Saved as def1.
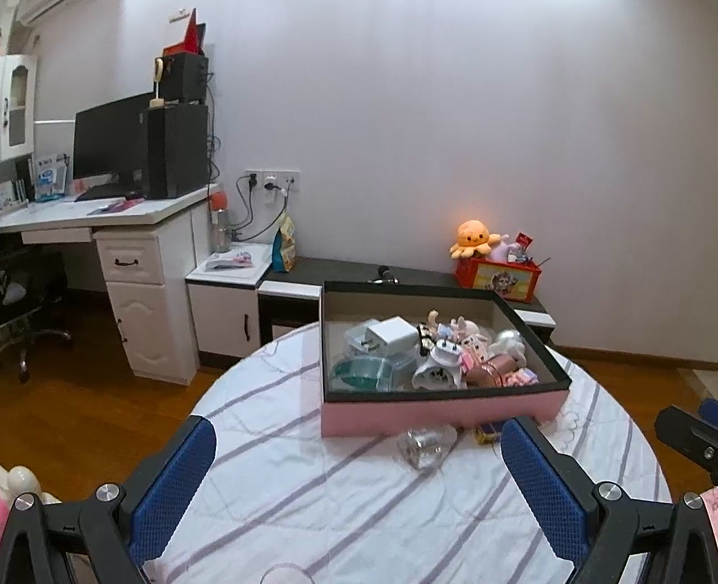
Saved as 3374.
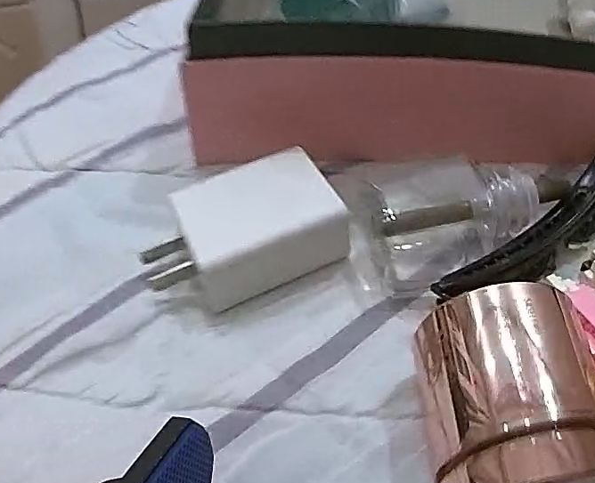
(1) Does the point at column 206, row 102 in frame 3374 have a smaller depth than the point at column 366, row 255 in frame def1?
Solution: yes
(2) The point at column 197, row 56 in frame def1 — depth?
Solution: about 101.1 cm
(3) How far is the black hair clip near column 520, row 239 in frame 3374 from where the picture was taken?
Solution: about 16.4 cm
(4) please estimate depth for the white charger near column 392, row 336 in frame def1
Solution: about 37.8 cm
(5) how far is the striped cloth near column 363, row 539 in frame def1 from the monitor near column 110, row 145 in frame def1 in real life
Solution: about 173.0 cm
